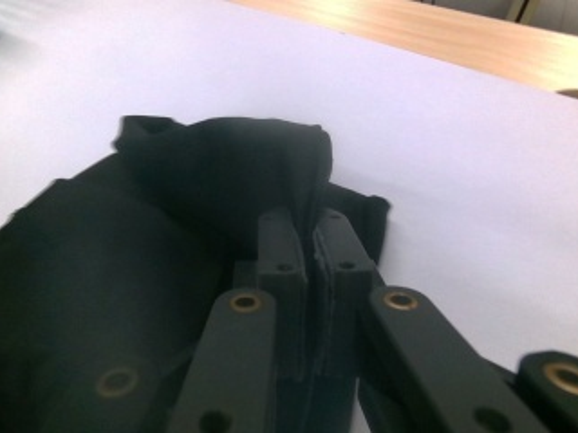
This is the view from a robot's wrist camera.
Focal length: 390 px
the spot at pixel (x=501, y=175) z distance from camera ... 7.3 inches
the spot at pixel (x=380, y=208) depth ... 6.9 inches
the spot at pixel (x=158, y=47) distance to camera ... 10.4 inches
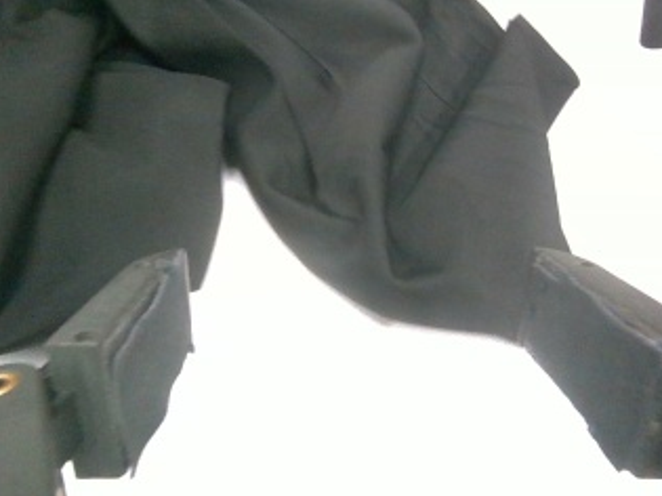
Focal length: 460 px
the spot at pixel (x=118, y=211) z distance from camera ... 4.5 inches
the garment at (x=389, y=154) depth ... 6.9 inches
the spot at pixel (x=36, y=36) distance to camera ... 4.5 inches
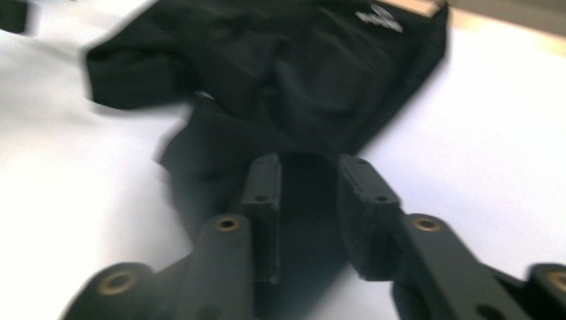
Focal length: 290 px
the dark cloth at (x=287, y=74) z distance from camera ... 9.2 inches
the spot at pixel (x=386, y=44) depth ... 11.1 inches
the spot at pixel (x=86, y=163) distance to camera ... 7.7 inches
